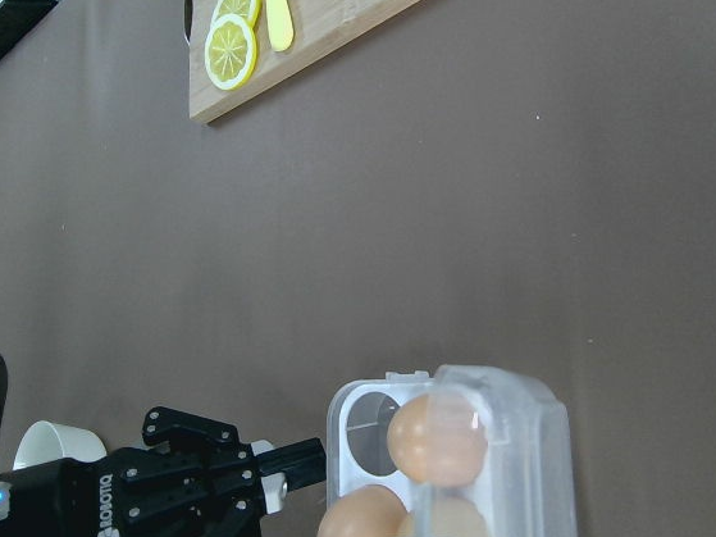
Input: Taking depth into account, what's the distance between the lid at (506, 458) and point (647, 131)? Measure in millimeters. No need to be exact.
Output: Around 159 mm
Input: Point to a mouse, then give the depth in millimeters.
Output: Mouse not visible
